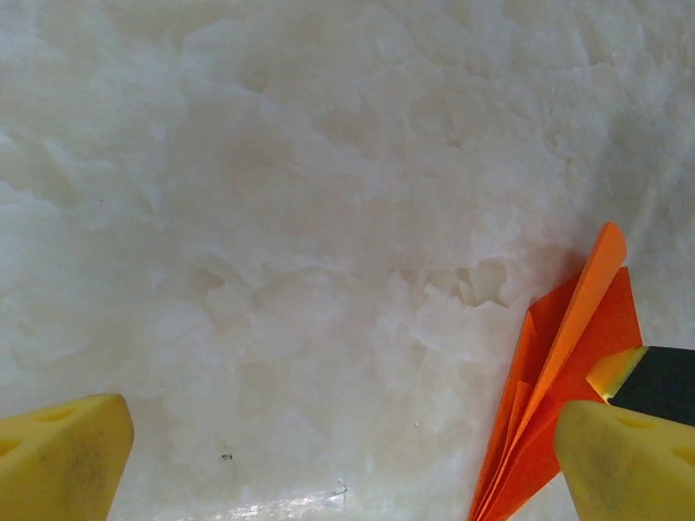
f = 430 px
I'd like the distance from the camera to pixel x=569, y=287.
27.1 cm
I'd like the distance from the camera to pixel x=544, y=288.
26.3 cm
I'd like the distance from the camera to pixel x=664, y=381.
19.9 cm
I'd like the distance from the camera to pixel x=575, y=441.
8.7 cm
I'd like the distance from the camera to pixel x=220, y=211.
16.4 cm
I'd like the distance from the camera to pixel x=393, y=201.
20.5 cm
